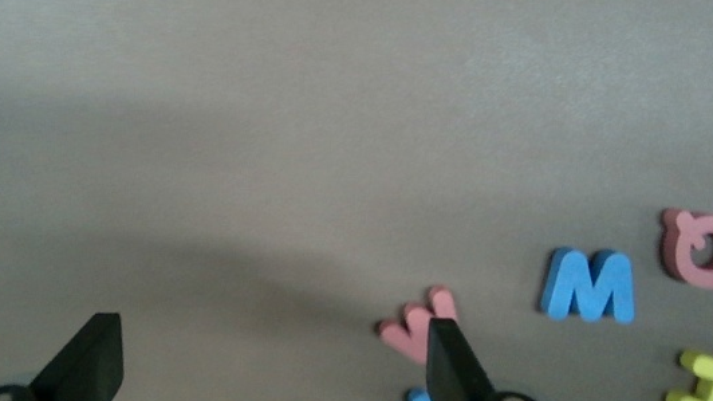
Verify: width of the blue letter seen at (594, 289) > 1.2 centimeters?
yep

Find the distance between the blue letter seen at (594, 289) and the camera.
22.7 centimeters

How long is the blue letter seen at (594, 289) please?
3.7 centimeters

